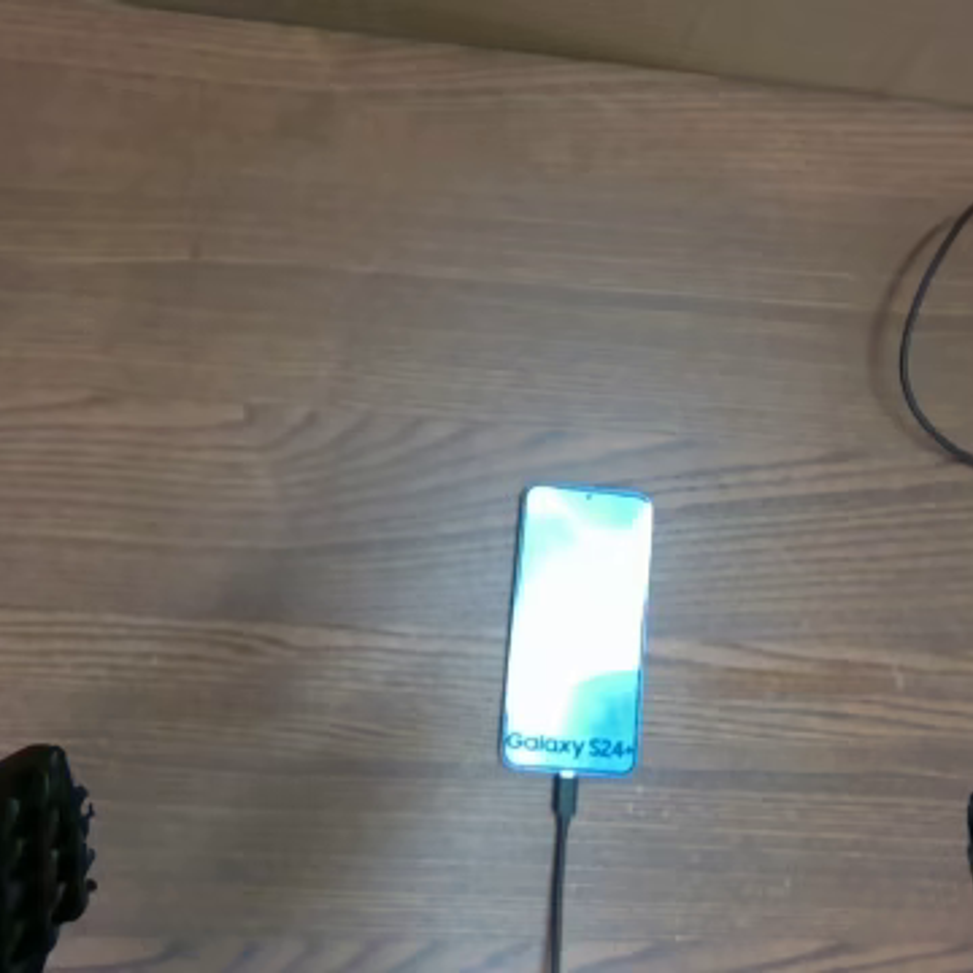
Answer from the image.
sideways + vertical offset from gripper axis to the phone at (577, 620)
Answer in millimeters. 40 mm to the right, 212 mm down
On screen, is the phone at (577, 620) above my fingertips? yes
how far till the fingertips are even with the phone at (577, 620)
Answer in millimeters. 341 mm
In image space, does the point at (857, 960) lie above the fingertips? no
